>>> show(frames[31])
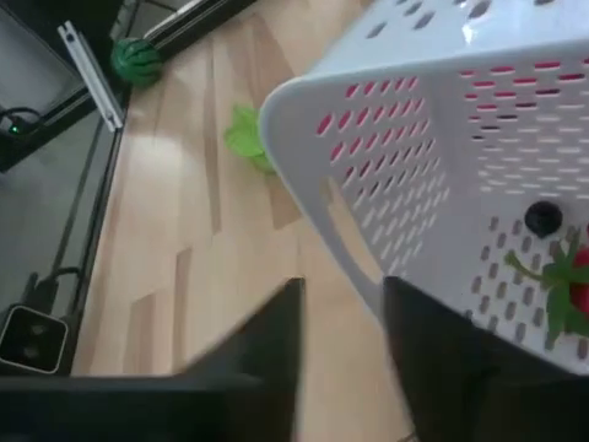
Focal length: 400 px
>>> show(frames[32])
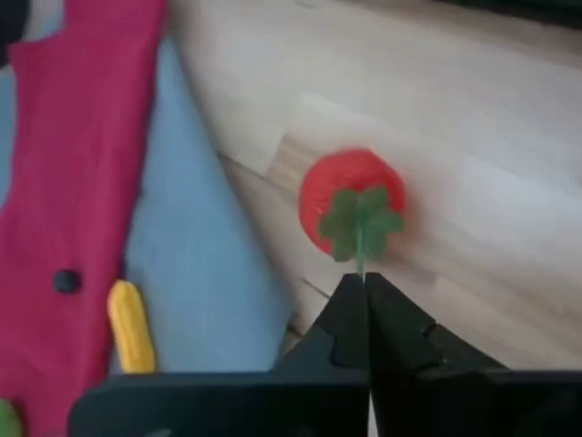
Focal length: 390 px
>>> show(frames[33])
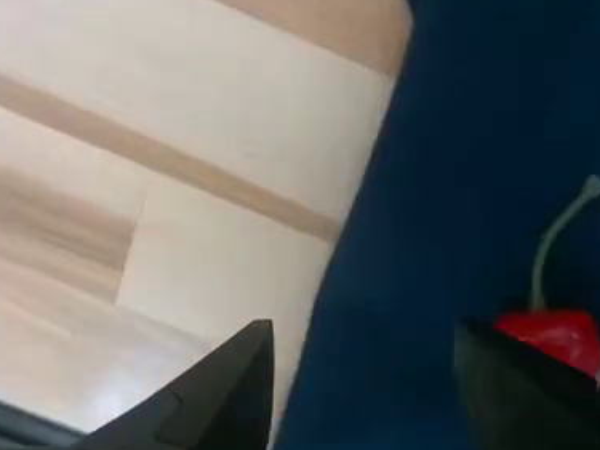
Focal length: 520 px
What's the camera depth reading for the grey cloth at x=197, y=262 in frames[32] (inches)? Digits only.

7.5

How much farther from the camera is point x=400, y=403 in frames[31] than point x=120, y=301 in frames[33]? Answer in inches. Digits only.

1.0

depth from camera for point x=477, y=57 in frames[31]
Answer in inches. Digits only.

2.4

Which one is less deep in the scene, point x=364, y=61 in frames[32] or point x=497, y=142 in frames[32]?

point x=497, y=142 in frames[32]

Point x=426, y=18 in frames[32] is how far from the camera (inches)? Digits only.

6.0

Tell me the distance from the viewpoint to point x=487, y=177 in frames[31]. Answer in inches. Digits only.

7.8

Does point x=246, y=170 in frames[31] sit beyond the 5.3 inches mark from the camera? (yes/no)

yes

